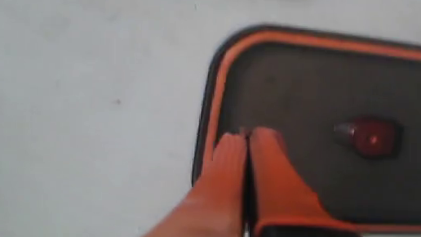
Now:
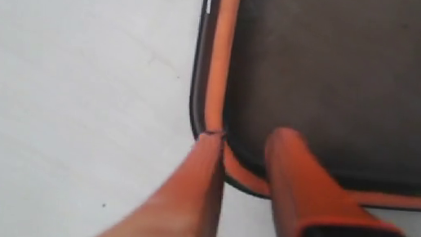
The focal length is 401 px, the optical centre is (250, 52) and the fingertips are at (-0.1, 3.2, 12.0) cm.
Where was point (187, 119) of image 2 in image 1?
[187, 175]
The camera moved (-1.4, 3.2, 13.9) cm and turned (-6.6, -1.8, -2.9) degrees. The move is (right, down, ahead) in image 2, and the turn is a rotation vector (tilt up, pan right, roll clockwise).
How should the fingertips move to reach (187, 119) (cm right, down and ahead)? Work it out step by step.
Same point in image 1: (187, 175)
Lens distortion: too large to triangulate
Depth ≈ 15.5 cm
Right of the camera = (x - centre x) · depth / focal length = (187 - 250) · 15.5 / 401 = -2.4 cm
Down from the camera = (y - centre y) · depth / focal length = (119 - 52) · 15.5 / 401 = 2.6 cm
From the fingertips = (right, down, depth) - fingertips = (-2.4, 2.6, 15.5) - (-0.1, 3.2, 12.0) = (-2.3, -0.6, 3.5) cm
Would the fingertips close on that exact spot? no
